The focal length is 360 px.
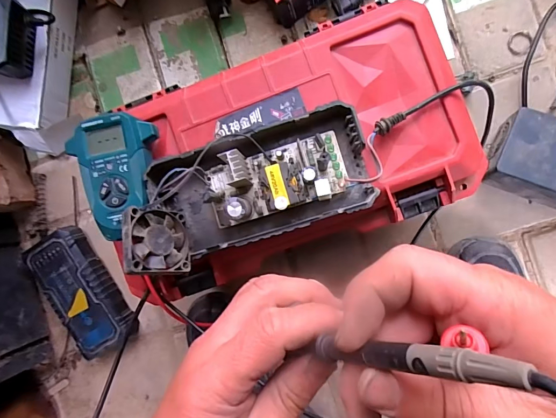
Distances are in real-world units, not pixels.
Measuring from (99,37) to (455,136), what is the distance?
1.620 ft

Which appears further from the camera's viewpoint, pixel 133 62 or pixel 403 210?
pixel 133 62

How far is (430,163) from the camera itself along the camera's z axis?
30.6 centimetres

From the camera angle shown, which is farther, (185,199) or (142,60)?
(142,60)

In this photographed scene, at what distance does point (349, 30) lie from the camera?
12.35 inches

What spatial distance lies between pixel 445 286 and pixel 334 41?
0.846 ft

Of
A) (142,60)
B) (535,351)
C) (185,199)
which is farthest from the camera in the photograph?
(142,60)

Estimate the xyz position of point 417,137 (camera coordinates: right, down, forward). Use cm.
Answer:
(12.0, -6.2, 30.6)

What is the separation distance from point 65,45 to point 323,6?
36.1 cm

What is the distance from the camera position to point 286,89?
0.32 meters

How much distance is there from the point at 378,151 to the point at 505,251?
0.763ft

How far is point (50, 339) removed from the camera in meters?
0.52

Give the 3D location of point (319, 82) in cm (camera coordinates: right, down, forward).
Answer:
(3.7, -11.1, 31.4)

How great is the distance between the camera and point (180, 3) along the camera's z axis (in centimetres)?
50.2

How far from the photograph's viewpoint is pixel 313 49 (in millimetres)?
314

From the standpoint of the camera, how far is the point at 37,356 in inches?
19.20

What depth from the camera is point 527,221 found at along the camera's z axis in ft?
1.50

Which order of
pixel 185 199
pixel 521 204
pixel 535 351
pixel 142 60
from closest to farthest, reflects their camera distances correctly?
pixel 535 351 < pixel 185 199 < pixel 521 204 < pixel 142 60

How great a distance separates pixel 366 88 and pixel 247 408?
0.26 metres

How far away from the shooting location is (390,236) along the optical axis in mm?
482

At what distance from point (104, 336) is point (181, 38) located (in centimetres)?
42.8

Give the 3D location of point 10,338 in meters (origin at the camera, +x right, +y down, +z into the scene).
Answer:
(-0.348, 0.167, 0.462)

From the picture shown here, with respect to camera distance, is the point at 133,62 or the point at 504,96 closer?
the point at 504,96
